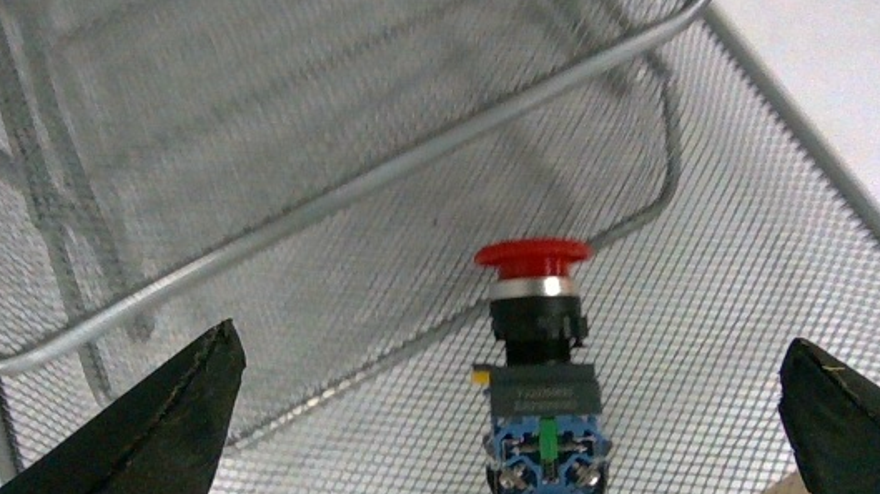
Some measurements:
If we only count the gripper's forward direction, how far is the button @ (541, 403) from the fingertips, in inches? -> 2.4
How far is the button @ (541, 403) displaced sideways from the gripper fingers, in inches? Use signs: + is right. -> 0.8
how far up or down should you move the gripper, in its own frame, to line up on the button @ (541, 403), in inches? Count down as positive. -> 3.2
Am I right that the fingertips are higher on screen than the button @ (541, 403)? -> yes
